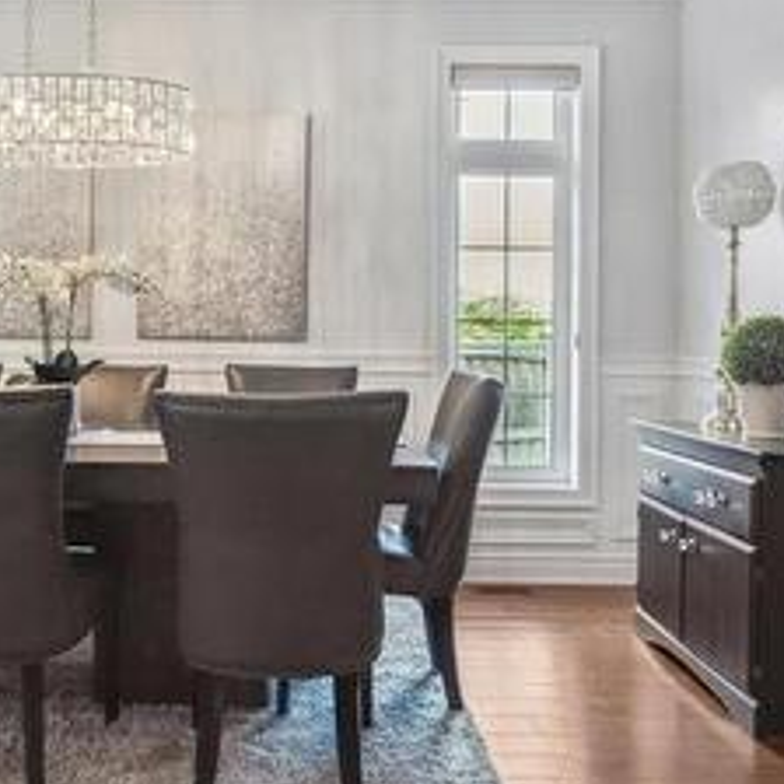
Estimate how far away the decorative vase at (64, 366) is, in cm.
356.2
